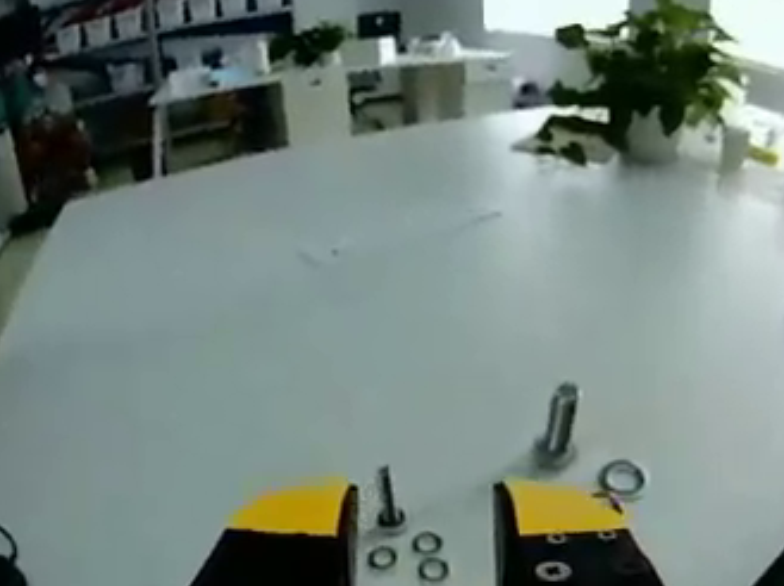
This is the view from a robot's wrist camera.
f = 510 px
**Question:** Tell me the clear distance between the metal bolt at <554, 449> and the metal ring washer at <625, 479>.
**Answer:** approximately 0.9 in

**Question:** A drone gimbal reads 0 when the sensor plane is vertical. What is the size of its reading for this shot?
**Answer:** approximately 31°

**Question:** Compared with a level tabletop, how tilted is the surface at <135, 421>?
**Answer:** approximately 0°

